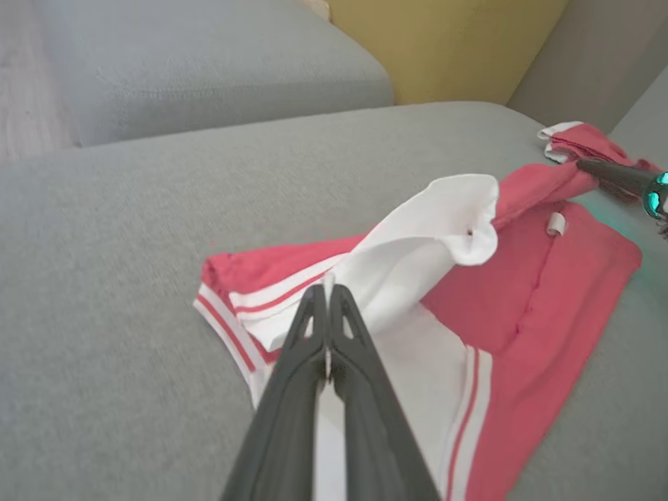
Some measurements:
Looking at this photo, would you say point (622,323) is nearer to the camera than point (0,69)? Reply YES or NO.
YES
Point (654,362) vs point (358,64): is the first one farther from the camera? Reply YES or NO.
NO
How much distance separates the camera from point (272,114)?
~559 mm
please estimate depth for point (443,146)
~425 mm
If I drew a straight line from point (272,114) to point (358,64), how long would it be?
~225 mm
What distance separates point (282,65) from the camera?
~566 mm
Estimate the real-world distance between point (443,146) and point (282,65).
~316 mm
